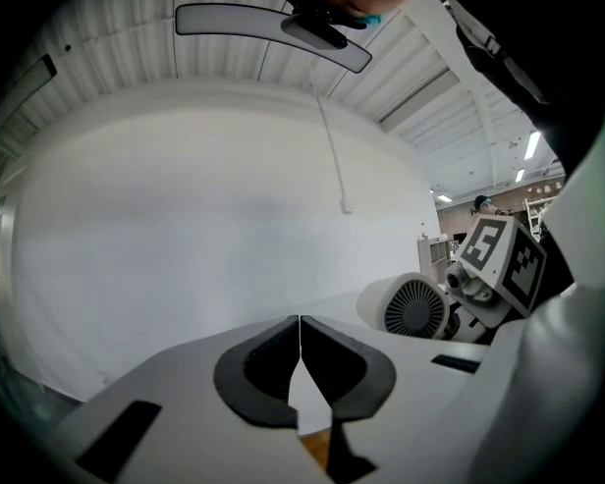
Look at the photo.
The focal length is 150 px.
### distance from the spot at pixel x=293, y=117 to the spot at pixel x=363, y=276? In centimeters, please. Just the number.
140.3

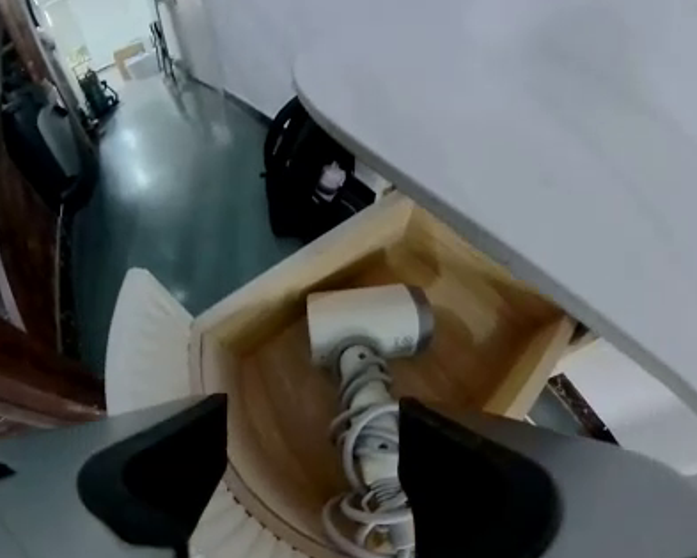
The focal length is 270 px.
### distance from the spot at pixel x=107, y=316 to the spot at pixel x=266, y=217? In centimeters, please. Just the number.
91.8

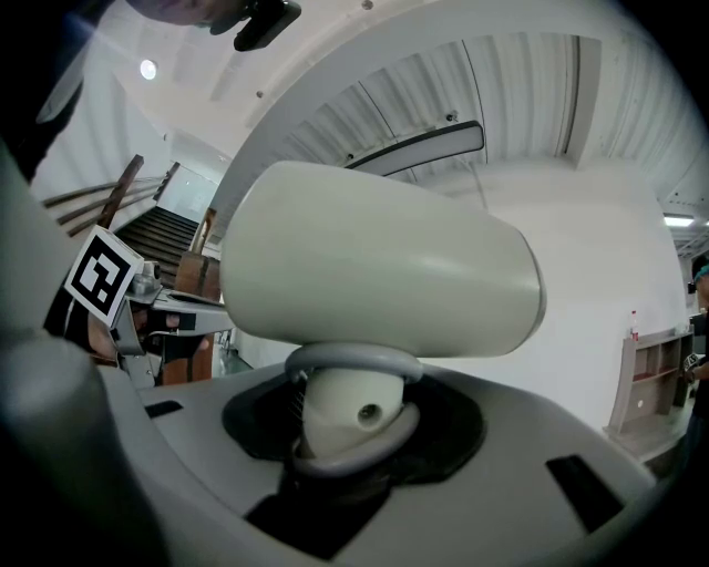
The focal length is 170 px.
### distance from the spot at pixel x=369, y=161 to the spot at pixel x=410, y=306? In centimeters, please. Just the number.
146.7

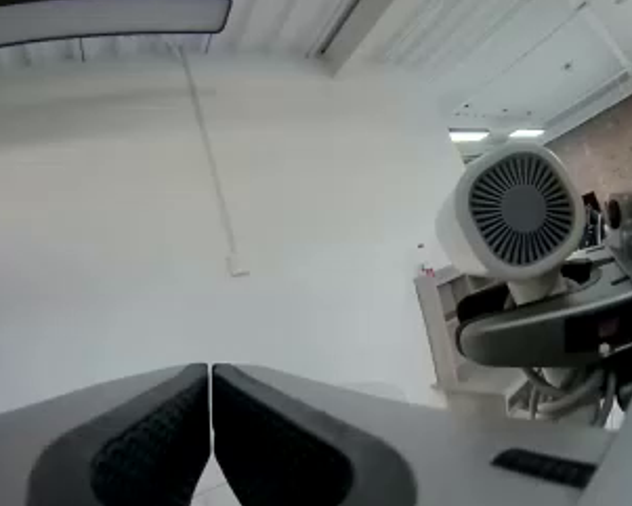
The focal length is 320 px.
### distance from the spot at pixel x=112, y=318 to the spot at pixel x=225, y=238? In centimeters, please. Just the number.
64.1

